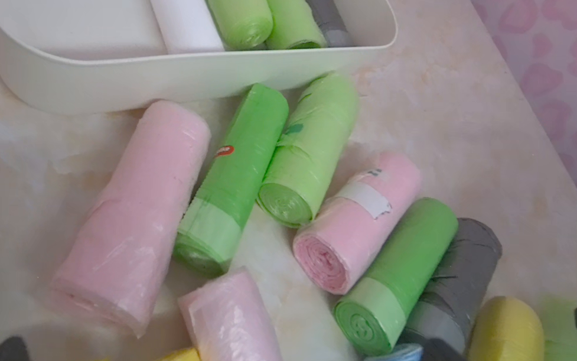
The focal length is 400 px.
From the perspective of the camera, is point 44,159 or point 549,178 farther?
point 549,178

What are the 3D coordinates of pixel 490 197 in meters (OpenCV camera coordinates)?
(0.230, 0.014, 0.516)

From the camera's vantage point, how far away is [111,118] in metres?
0.278

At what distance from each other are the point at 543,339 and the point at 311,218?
9.72 inches

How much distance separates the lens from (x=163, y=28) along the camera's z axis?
0.308 metres

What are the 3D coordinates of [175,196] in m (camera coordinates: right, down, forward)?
(-0.072, 0.009, 0.242)

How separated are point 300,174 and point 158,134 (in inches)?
4.27

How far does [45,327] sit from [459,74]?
58.3 cm

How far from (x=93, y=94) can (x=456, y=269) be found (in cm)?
31.8

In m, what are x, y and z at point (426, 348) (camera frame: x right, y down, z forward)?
(0.030, 0.035, 0.103)

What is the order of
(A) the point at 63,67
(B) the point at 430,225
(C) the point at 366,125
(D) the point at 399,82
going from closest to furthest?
(A) the point at 63,67 < (B) the point at 430,225 < (C) the point at 366,125 < (D) the point at 399,82

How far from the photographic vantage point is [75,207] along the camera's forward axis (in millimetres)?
245

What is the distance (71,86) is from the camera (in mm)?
217

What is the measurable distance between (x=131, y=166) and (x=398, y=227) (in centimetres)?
23.1

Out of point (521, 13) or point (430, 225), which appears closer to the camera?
point (430, 225)

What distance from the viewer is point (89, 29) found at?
290mm

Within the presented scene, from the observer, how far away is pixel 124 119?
0.932 ft

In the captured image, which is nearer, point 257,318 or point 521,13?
point 257,318

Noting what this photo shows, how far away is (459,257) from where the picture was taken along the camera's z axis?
15.00 inches

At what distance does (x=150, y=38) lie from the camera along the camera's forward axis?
32.0 centimetres

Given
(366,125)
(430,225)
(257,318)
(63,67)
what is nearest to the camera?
(63,67)

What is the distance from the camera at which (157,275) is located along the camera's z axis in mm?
224

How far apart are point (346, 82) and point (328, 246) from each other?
0.147m
